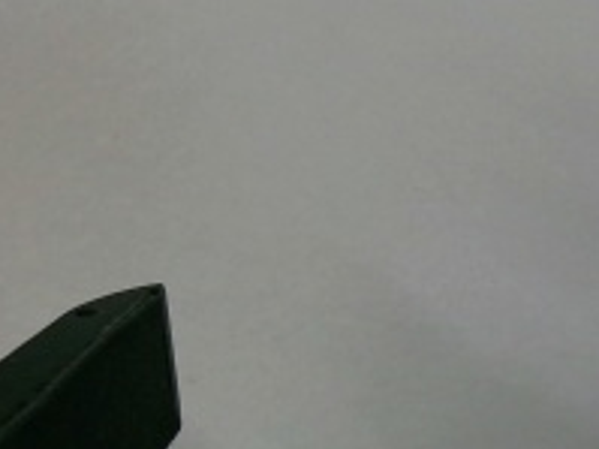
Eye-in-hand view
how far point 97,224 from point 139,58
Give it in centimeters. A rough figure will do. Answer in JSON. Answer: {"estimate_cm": 7}
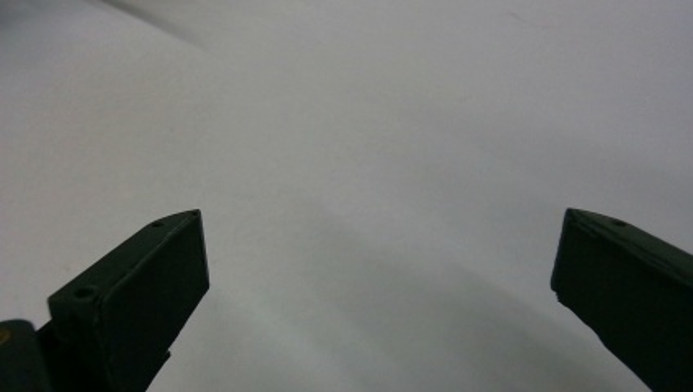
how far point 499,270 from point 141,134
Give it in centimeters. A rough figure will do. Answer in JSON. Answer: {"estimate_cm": 19}
